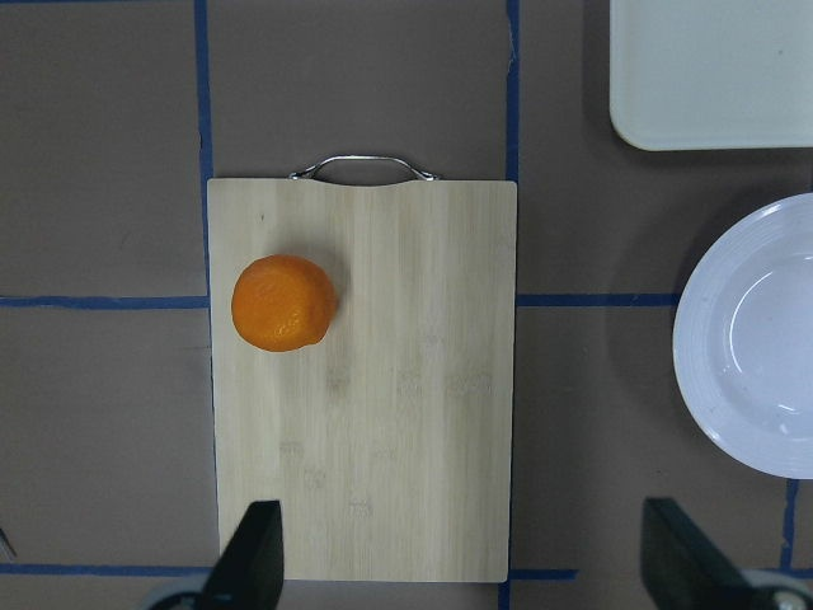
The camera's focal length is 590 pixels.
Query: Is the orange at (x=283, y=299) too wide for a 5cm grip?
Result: yes
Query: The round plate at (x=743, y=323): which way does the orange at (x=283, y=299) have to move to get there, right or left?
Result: right
